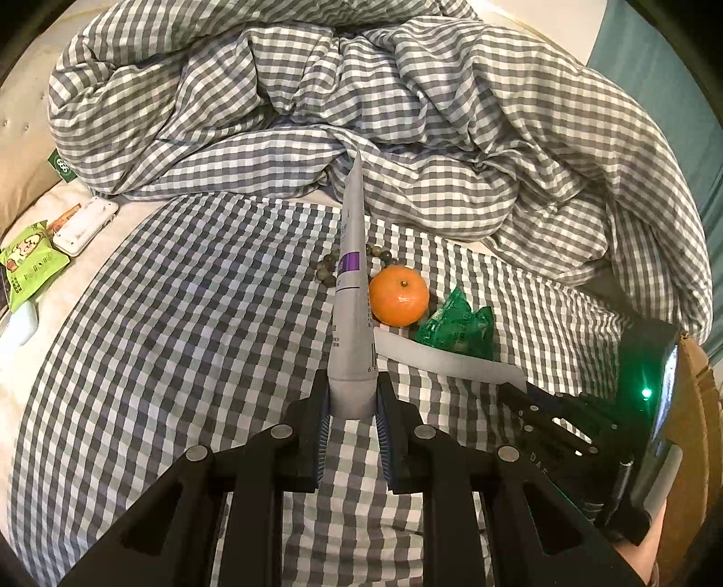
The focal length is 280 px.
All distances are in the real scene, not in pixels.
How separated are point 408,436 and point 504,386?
173 millimetres

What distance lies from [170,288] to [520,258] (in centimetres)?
44.1

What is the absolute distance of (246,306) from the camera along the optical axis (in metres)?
0.237

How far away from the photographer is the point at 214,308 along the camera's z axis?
0.228 metres

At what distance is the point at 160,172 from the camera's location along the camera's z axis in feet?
0.872

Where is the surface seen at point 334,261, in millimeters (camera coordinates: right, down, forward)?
(-18, -50, 286)

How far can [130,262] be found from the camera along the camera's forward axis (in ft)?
0.738

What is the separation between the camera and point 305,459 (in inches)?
2.70

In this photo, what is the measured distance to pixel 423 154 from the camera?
0.313 m

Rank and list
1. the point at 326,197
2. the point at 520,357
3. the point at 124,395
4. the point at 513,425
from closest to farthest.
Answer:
the point at 124,395 → the point at 513,425 → the point at 520,357 → the point at 326,197

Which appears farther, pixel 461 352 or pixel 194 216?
pixel 194 216

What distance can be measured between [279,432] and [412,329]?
19.3 cm

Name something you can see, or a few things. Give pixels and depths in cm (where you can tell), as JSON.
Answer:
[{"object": "white container", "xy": [448, 359], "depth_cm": 22.6}, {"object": "packet", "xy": [459, 328], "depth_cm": 23.1}, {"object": "cardboard box", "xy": [696, 407]}, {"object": "purple band", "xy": [350, 262]}, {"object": "mandarin", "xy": [399, 296], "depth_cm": 23.4}, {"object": "dark bead bracelet", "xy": [328, 267]}]

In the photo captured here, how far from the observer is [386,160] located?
0.303 metres

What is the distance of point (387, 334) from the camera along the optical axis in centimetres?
23.6

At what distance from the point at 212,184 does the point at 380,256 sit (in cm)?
22.7

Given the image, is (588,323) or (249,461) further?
(588,323)

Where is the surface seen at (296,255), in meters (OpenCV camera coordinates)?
(-0.057, -0.056, 0.284)
